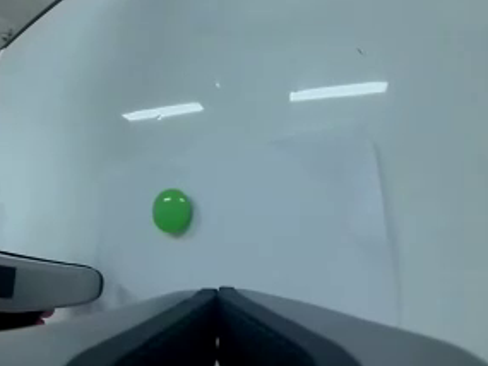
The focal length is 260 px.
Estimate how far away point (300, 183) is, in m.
0.145
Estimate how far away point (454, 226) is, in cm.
10.3
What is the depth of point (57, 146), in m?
0.267
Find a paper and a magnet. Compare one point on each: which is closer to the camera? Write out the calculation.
Paper: pixel (303, 221), depth ≈ 13.9 cm
Magnet: pixel (172, 209), depth ≈ 16.9 cm
Compare the depths: 13.9 < 16.9
Answer: paper
